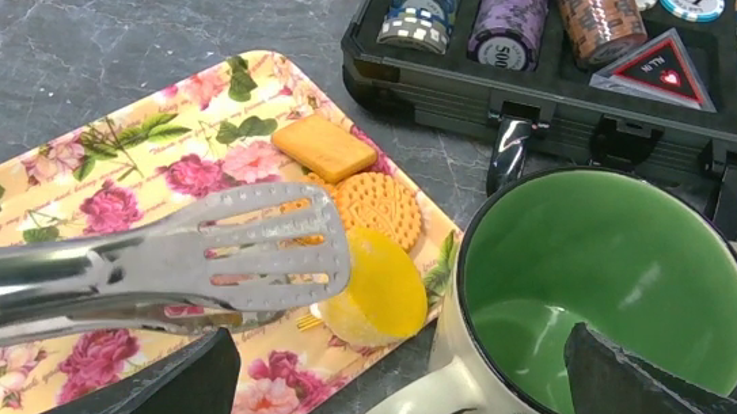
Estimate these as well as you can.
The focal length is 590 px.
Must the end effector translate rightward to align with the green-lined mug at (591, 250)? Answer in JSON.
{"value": true}
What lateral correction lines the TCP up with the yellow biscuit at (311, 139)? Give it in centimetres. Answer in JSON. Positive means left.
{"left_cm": 5}
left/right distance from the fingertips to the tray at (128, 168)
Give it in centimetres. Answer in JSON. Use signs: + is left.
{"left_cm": 16}
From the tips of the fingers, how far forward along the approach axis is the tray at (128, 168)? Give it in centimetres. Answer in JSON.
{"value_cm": 18}
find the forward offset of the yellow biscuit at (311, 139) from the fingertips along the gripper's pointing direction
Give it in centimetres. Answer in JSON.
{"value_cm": 19}
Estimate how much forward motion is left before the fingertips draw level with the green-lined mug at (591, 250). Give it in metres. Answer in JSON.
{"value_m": 0.08}
